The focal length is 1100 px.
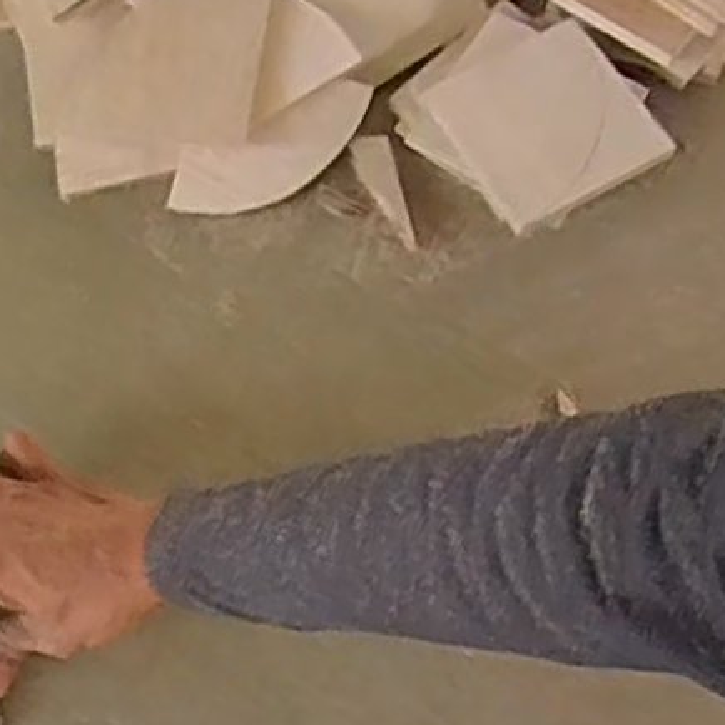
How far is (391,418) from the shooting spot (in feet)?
2.05

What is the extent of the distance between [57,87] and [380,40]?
19.2 centimetres

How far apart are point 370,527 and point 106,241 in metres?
0.31

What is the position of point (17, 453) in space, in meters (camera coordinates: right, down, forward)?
(-0.176, 0.046, 0.546)

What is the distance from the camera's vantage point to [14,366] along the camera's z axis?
60.8 cm

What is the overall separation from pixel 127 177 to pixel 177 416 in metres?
0.15

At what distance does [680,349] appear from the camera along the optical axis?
25.00 inches

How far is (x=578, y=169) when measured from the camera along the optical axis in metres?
0.64

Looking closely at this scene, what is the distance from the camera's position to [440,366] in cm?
63.6

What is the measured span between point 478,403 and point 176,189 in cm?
21.5

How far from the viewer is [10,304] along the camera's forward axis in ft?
2.05

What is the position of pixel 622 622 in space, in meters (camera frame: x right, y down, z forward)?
(0.086, 0.087, 0.372)

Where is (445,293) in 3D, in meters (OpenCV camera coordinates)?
(0.045, -0.037, 0.655)

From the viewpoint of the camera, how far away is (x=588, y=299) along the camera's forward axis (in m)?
0.65

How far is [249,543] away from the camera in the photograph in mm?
451

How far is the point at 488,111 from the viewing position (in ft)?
2.13

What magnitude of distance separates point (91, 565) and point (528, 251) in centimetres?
32.3

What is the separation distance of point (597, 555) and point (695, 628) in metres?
0.04
